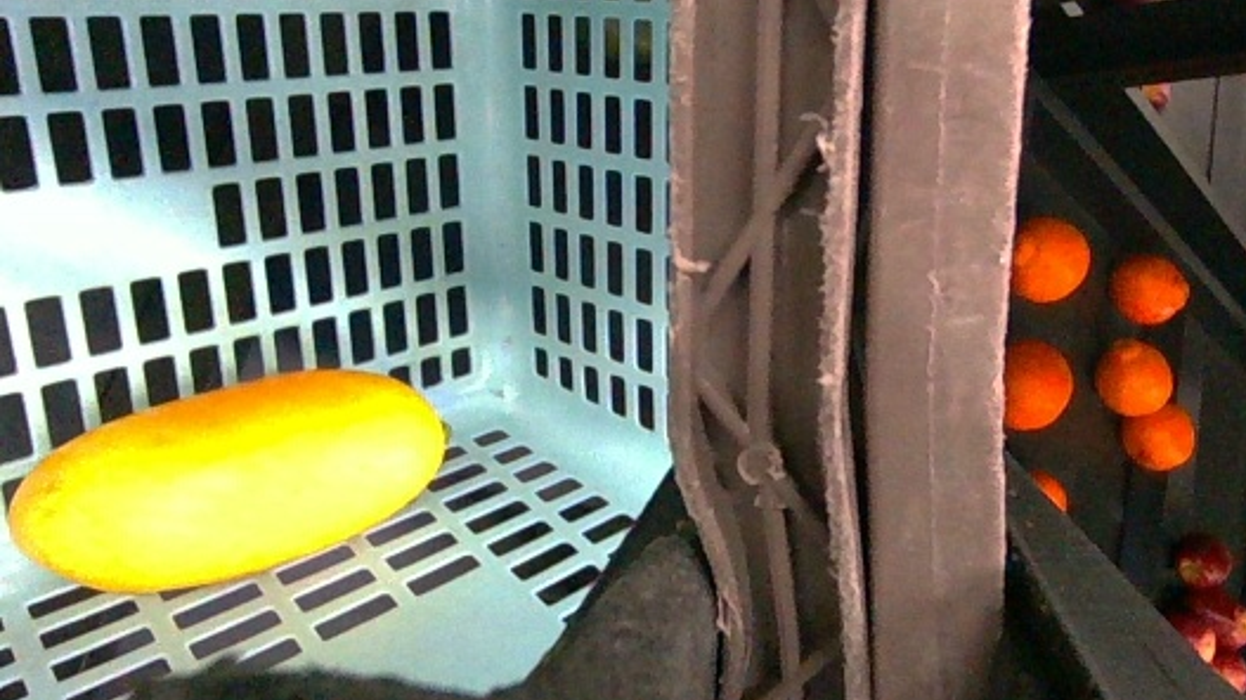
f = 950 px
How wide is the yellow mango @ column 225, row 474 where the fingers would close on it? around 2.2 in
What distance separates the yellow mango @ column 225, row 474 from the camera? around 10.9 in
